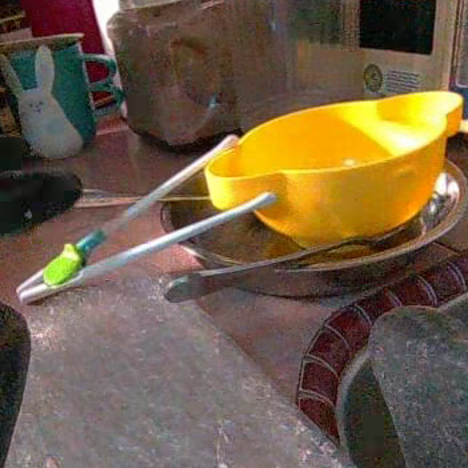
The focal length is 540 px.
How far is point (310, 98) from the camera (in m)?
0.429
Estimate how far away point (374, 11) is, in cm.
37.3
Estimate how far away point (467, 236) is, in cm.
28.9
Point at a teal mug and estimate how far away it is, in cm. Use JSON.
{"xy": [64, 87], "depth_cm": 48.5}
